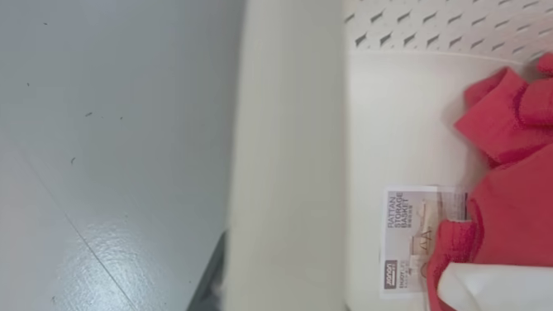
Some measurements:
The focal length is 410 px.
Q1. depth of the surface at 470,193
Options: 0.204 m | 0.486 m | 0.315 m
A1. 0.204 m

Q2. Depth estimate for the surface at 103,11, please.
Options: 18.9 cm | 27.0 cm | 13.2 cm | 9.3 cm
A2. 18.9 cm

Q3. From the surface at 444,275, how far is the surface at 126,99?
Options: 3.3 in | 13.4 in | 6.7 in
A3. 6.7 in

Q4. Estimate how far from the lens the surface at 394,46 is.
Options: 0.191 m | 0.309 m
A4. 0.191 m

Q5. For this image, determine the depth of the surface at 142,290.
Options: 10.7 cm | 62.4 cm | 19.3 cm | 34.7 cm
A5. 19.3 cm

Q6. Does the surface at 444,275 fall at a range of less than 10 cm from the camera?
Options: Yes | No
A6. No

